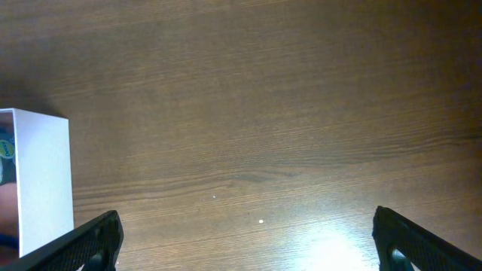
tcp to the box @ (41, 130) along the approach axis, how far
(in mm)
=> About 210 millimetres, forward only.
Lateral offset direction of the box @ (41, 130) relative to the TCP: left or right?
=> Should be left.
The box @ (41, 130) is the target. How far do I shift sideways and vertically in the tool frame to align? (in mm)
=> Move 254 millimetres to the left and 52 millimetres down.
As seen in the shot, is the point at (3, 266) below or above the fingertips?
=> In the shot, the point at (3, 266) is below the fingertips.
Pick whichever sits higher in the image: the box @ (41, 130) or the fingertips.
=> In the image, the box @ (41, 130) appears higher than the fingertips.
